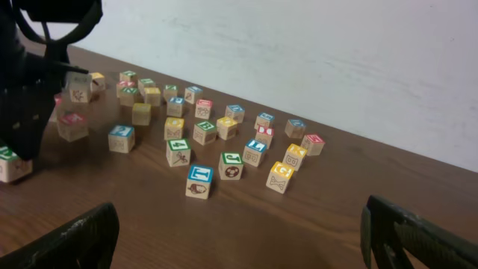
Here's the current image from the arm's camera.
> Between the yellow-faced cube at (281, 172) and the blue-edged cube at (199, 176), which has the smaller pixel column number, counting from the image's left edge: the yellow-faced cube at (281, 172) or the blue-edged cube at (199, 176)?
The blue-edged cube.
> Camera's view: is rightward or leftward the way to push the blue-edged cube at (199, 176) so it ends up touching the yellow-faced cube at (281, 172)?
Rightward.
